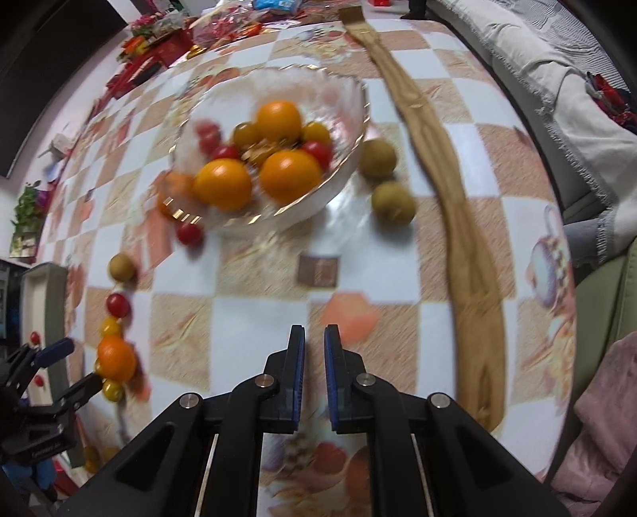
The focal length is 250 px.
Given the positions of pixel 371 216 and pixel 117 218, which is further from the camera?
pixel 117 218

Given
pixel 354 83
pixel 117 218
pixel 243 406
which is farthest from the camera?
pixel 117 218

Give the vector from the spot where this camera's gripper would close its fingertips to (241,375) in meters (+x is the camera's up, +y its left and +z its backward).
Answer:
(-0.027, 0.044, -0.006)

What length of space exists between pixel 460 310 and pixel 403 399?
0.226ft

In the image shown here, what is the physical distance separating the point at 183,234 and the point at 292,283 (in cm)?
8.2

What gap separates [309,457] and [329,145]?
0.195 meters

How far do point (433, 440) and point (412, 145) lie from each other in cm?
17.0

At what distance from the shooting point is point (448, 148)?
131 millimetres

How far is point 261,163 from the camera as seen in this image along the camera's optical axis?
0.136 m

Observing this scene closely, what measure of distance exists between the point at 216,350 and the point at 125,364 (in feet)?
0.267

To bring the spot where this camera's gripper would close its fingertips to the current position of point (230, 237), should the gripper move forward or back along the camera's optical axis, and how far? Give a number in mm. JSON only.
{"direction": "forward", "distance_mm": 27}

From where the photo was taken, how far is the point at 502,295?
4.32 inches

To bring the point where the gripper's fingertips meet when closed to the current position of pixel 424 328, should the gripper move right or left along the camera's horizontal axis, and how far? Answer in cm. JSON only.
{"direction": "right", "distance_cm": 6.0}

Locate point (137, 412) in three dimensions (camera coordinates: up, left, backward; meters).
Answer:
(-0.121, 0.150, -0.144)

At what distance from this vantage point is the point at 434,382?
0.374 ft

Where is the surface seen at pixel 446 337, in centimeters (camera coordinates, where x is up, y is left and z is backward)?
(-3.6, -7.4, -11.8)

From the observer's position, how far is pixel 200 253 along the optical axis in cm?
15.8

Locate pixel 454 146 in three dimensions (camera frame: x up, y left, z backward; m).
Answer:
(0.084, -0.096, -0.130)

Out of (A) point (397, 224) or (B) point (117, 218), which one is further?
(B) point (117, 218)

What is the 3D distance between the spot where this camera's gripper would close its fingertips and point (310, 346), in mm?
7

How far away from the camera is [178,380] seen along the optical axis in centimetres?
14.3

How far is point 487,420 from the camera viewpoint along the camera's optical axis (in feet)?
0.303

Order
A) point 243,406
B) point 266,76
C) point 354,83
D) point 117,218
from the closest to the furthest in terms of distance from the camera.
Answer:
point 243,406, point 354,83, point 266,76, point 117,218

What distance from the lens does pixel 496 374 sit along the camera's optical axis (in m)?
0.098

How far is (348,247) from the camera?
14.0 cm

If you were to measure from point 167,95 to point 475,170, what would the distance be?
376mm

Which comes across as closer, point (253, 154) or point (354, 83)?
point (354, 83)
